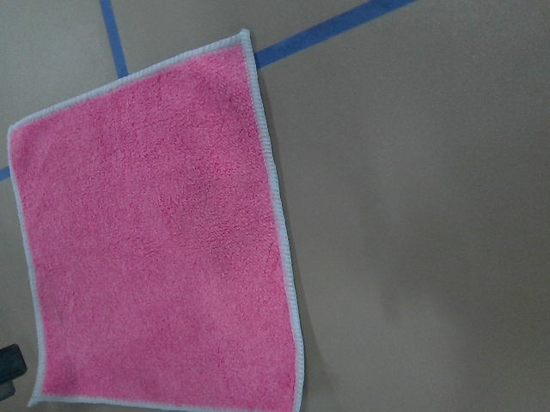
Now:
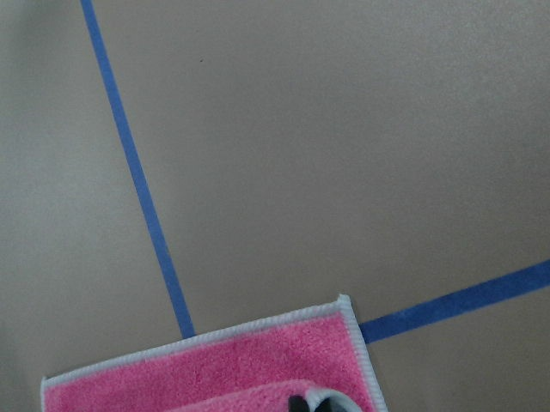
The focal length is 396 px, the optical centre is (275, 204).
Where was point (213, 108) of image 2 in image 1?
out of view
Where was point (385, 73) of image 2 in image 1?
out of view
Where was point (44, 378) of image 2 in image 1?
[10, 125]
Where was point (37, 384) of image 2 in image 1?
[4, 129]
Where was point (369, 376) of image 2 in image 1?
[255, 91]
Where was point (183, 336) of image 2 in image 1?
[119, 76]
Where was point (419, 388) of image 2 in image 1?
[289, 98]
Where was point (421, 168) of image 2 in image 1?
out of view
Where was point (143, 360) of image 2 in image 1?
[88, 99]
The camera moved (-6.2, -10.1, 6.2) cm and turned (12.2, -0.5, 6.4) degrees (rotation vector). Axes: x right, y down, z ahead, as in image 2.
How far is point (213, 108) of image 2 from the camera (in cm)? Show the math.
Match in image 1: out of view, so can't triangulate
Depth by eye: about 25.1 cm
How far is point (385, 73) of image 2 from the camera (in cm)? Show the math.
Match in image 1: out of view, so can't triangulate
Depth by eye: about 20.7 cm
